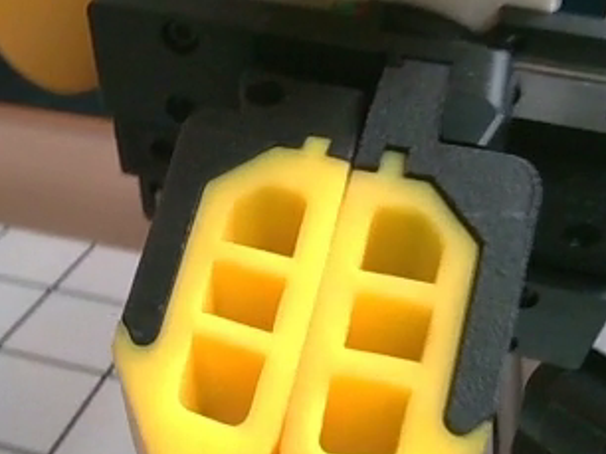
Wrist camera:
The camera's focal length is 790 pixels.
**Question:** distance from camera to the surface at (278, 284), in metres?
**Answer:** 0.109 m.

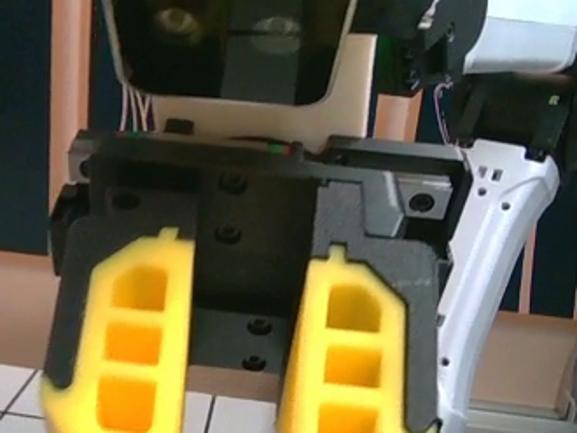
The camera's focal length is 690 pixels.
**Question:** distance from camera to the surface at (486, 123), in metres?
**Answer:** 0.487 m.

